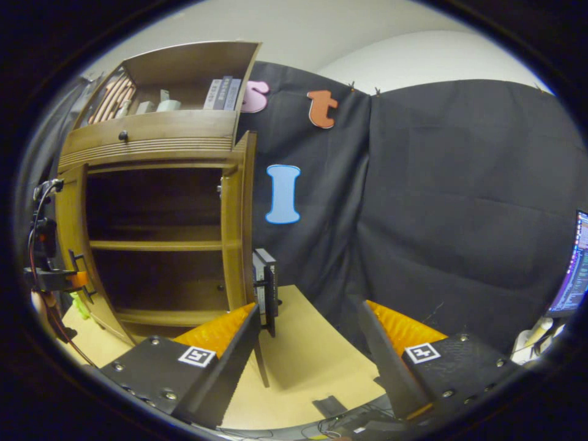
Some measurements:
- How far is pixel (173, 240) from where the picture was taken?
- Its depth is about 43.5 cm.
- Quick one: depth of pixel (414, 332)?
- Roughly 8.0 cm from the viewpoint.
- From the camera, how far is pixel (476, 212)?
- 43.2 cm from the camera.
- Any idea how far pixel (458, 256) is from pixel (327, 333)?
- About 51.9 cm apart.
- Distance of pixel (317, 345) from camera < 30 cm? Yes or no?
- No
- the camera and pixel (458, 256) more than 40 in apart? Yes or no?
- No
